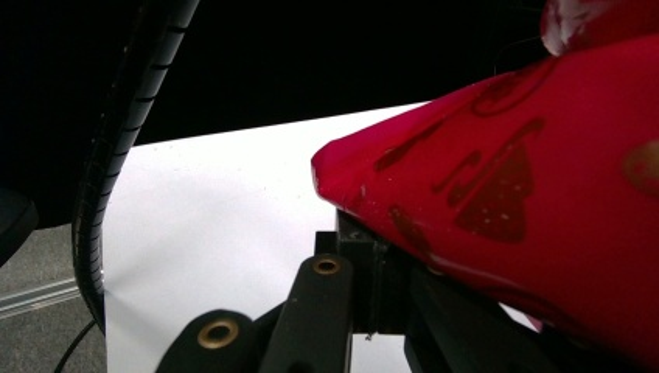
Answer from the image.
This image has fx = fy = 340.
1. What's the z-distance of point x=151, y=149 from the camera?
349 mm.
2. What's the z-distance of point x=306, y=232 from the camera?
255 mm.
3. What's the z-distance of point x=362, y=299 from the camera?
80 mm.
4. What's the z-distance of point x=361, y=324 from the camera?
82 mm.
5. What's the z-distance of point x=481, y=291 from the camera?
62 mm.
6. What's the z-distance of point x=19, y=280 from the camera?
1015 mm.
